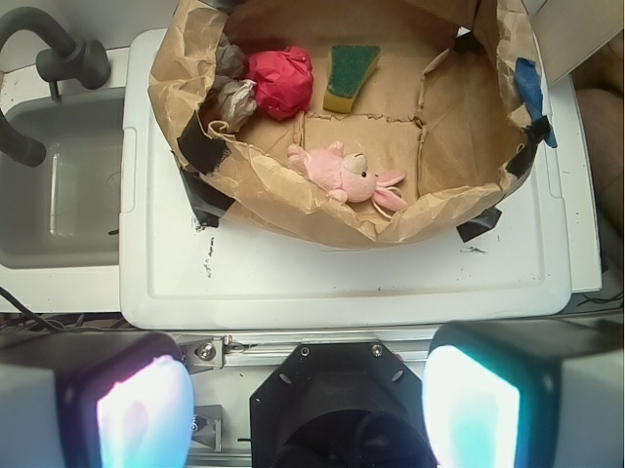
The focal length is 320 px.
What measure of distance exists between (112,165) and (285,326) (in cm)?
28.4

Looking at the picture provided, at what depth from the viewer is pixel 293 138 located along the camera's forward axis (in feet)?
0.94

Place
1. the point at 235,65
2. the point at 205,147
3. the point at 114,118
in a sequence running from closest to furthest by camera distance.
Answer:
1. the point at 205,147
2. the point at 235,65
3. the point at 114,118

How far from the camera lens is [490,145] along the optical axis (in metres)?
0.28

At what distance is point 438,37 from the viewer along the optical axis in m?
0.29

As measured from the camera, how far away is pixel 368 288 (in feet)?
0.93

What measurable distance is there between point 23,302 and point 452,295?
0.42m

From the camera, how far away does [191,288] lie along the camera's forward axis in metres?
0.29

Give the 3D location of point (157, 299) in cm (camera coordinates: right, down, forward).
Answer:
(-12.6, 5.5, 28.7)

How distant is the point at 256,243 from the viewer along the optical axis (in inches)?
11.37

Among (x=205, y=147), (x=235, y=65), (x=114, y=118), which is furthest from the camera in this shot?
(x=114, y=118)

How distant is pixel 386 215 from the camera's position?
0.28 meters

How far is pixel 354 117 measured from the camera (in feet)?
0.96

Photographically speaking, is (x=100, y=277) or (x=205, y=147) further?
(x=100, y=277)

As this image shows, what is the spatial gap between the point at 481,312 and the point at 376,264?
0.10 metres

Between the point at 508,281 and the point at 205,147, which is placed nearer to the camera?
the point at 205,147

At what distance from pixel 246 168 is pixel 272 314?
15.2 cm

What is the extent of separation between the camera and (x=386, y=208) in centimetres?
27.6

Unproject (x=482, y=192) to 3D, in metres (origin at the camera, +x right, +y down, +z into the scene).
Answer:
(0.094, -0.023, 0.160)

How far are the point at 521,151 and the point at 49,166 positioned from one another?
47.5 centimetres

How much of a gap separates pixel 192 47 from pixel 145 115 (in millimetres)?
131

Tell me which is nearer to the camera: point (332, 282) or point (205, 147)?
point (205, 147)

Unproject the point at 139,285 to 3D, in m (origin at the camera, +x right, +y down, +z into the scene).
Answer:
(-0.144, 0.042, 0.289)
